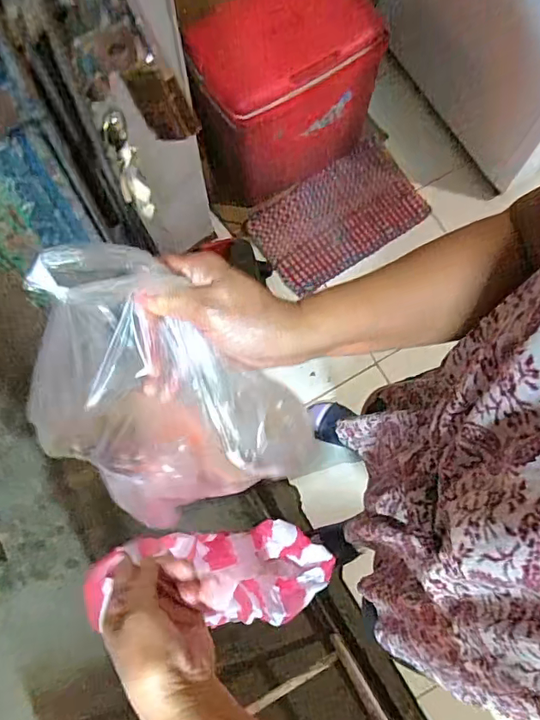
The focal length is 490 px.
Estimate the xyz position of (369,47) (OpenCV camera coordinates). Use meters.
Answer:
(0.232, -0.710, 1.278)

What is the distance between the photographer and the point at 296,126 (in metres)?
1.332

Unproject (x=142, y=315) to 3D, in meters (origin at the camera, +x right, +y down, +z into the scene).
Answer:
(-0.088, -0.028, 0.351)

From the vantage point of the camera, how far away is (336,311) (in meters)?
0.375

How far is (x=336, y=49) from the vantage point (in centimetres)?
124.1

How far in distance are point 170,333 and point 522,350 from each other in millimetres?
233

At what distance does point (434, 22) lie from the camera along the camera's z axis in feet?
4.488

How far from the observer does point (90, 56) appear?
0.976 ft

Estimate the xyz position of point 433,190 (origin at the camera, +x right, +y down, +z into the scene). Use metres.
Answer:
(0.479, -0.481, 1.539)

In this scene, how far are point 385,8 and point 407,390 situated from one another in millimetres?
1099

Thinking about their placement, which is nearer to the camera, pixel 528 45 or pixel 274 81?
pixel 274 81

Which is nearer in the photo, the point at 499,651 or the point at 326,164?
the point at 499,651

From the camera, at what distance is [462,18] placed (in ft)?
4.486

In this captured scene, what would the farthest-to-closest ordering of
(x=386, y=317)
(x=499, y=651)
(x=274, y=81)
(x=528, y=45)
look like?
(x=528, y=45), (x=274, y=81), (x=386, y=317), (x=499, y=651)

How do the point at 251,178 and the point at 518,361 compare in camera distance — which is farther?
the point at 251,178

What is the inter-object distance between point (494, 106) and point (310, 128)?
53.9 cm

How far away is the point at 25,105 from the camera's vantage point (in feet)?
0.966

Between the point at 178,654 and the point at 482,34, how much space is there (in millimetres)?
1570

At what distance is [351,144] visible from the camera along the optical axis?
1.547 m

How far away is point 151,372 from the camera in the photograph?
13.99 inches

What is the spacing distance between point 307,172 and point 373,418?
3.690 feet

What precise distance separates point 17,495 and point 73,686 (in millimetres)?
529

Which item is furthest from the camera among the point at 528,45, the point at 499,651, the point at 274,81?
the point at 528,45
